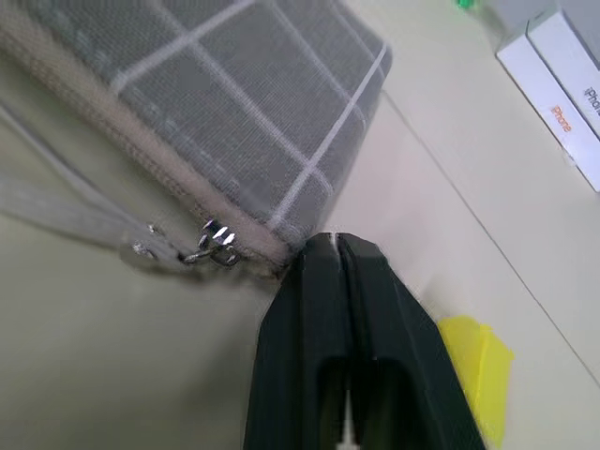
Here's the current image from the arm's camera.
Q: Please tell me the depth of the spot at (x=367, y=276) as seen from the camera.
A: 6.9 cm
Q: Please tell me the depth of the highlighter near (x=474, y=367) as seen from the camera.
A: 11.3 cm
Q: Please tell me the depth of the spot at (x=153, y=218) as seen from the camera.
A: 8.2 cm
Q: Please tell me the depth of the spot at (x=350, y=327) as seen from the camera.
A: 6.4 cm
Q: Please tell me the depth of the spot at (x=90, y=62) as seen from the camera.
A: 7.1 cm
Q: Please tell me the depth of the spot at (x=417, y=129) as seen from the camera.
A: 20.0 cm
